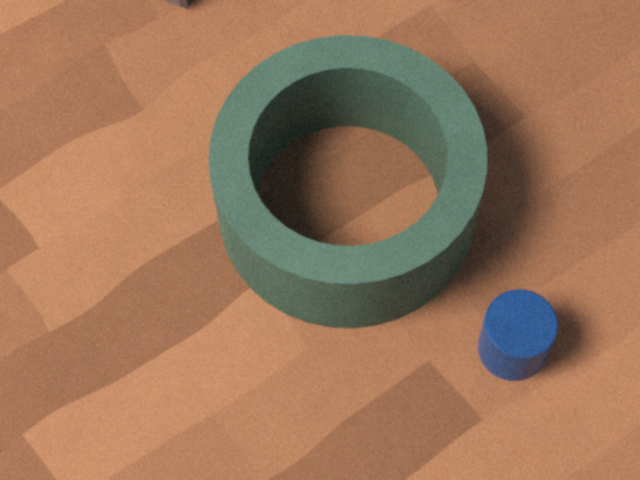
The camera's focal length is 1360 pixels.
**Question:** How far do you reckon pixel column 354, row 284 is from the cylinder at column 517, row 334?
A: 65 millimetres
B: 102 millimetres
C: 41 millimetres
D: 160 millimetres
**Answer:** A

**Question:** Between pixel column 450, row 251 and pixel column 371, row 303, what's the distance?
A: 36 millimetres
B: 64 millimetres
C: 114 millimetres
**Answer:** A

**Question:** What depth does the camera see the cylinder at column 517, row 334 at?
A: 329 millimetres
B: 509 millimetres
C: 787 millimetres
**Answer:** B

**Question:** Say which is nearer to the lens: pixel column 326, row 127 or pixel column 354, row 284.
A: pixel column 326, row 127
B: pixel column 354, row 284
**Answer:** B

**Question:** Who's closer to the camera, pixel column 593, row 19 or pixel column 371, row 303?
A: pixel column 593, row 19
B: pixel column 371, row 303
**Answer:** B

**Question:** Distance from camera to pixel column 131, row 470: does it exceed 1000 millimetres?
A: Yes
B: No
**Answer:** B

